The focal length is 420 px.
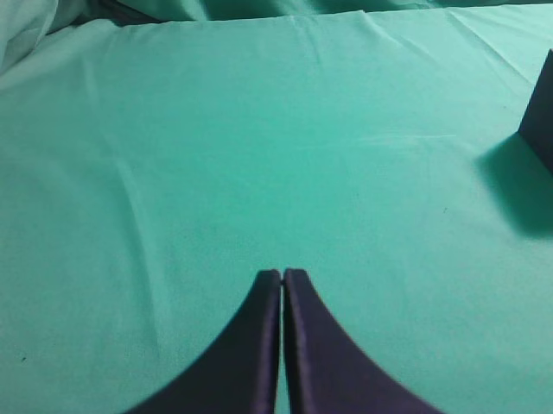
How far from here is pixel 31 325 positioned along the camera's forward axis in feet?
0.88

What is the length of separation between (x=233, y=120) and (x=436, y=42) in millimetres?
290

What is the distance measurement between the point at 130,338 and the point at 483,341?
207 millimetres

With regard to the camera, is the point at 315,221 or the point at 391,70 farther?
the point at 391,70

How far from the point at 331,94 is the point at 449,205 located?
0.19 m

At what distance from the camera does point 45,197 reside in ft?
1.16

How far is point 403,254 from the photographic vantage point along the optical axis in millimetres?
295

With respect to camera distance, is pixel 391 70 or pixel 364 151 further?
pixel 391 70

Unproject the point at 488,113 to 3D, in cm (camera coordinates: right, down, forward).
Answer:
(20.8, -7.8, 42.1)

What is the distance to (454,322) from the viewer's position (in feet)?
0.84

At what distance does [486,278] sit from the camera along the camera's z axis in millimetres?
278

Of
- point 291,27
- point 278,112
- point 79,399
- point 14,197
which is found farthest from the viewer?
point 291,27

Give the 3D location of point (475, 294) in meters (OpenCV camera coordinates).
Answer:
(0.125, 0.064, 0.270)

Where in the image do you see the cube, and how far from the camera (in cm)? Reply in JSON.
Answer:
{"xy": [542, 108], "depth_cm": 35.7}

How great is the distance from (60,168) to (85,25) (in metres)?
0.31

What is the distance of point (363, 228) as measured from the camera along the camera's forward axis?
314 mm

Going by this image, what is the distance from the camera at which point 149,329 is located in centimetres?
26.3

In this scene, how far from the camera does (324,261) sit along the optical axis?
0.962ft
